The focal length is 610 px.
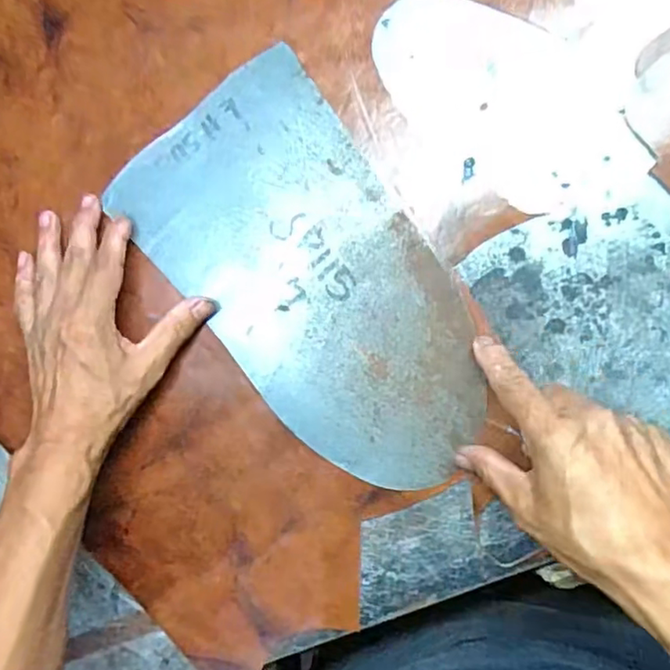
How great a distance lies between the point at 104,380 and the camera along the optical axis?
1.249 ft

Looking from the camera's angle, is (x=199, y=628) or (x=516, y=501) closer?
(x=516, y=501)

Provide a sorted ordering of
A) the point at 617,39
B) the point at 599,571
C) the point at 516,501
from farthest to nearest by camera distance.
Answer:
the point at 617,39 > the point at 516,501 > the point at 599,571

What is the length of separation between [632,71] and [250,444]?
0.345 metres

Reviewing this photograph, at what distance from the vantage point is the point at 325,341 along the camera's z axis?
0.406 metres

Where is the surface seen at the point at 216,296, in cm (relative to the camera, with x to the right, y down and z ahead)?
(-8.0, -2.6, 41.3)

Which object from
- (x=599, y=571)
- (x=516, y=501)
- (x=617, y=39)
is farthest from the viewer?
(x=617, y=39)

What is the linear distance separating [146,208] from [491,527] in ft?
1.025

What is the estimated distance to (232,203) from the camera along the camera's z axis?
41.4 cm

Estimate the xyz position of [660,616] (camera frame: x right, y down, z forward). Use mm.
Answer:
(147, 127, 277)

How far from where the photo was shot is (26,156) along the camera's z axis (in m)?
0.436

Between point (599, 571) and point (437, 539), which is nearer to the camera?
point (599, 571)

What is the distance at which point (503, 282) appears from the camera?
0.395m

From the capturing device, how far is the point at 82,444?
1.210 feet

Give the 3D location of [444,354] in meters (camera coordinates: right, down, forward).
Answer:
(0.071, 0.013, 0.397)

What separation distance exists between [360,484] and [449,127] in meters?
0.241

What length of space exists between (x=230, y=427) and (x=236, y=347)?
0.179 feet

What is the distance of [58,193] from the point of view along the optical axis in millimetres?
434

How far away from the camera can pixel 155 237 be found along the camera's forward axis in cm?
42.1

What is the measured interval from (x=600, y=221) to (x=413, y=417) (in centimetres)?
17.2

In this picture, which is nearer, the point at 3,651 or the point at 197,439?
the point at 3,651

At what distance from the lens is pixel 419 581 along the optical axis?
0.396m
